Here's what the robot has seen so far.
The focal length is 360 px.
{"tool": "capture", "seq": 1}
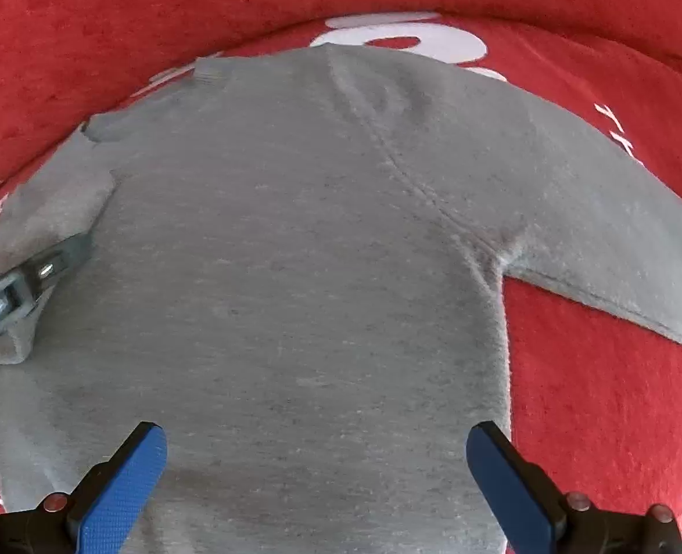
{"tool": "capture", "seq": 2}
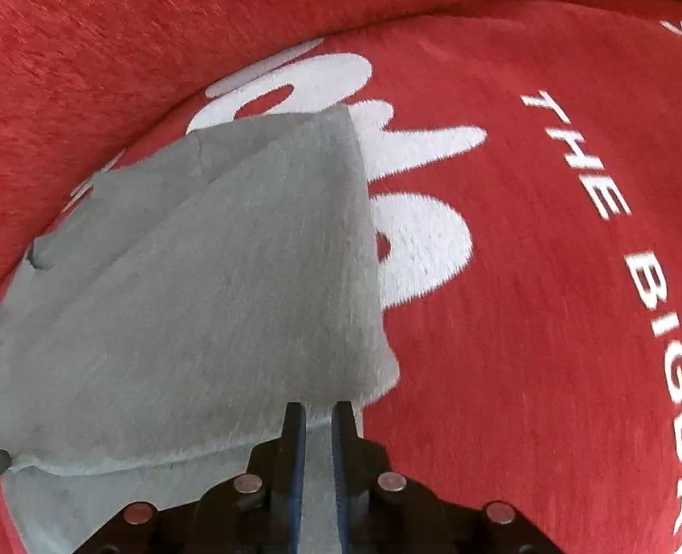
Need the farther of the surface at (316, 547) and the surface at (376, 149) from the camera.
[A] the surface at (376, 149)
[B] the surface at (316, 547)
A
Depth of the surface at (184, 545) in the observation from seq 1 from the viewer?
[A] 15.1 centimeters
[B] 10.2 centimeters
A
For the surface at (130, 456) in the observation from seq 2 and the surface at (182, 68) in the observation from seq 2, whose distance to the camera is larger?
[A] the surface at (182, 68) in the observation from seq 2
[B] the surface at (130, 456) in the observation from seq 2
A
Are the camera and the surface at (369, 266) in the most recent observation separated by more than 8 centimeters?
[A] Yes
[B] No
A
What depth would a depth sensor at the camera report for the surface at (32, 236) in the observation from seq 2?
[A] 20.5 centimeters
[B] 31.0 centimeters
B
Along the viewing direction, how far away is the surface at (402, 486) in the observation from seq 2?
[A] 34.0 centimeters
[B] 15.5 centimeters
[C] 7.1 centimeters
C
